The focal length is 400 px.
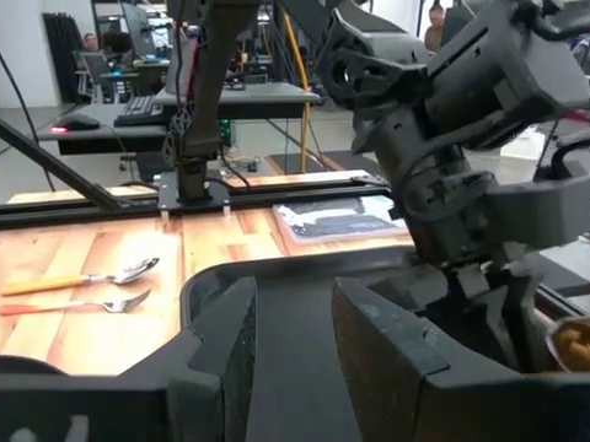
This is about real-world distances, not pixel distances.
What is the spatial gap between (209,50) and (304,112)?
735 millimetres

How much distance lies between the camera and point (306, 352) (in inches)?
15.91

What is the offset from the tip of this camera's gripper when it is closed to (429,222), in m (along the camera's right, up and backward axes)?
(0.090, 0.018, -0.169)

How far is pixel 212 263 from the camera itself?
0.556 meters

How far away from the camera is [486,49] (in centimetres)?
24.1

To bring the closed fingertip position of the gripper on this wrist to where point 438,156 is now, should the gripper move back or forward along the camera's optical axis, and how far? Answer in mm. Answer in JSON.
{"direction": "forward", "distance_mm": 164}

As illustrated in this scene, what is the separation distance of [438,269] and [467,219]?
0.042 m

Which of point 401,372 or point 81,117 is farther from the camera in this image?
point 81,117

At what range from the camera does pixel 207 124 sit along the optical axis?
2.039 feet

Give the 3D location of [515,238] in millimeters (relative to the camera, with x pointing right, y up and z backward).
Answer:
(134, -11, -254)

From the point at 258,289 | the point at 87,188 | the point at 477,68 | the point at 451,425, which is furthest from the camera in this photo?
the point at 87,188

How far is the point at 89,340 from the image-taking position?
0.399 meters

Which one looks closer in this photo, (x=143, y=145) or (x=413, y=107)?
(x=413, y=107)

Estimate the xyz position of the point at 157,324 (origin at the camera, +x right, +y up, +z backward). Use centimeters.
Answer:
(-15.3, -11.6, -43.1)

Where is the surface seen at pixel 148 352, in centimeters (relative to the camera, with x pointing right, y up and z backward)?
(-14.9, -13.4, -38.9)

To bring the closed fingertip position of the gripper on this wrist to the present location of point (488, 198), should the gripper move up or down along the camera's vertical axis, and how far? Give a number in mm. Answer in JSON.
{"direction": "up", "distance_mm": 33}

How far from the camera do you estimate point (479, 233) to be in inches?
10.54

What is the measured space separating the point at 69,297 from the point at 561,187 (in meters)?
0.498

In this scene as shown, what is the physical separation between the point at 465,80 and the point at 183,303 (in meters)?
0.336

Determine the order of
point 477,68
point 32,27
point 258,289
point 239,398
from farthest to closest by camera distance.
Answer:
point 32,27 → point 258,289 → point 477,68 → point 239,398

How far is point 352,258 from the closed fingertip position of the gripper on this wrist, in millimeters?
449

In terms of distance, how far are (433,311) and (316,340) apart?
0.163m

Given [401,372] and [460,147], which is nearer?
[401,372]

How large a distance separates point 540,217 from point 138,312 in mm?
398

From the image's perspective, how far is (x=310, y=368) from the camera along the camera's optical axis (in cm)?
38.3

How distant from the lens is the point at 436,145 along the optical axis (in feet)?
0.877

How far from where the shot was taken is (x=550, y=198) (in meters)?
0.241
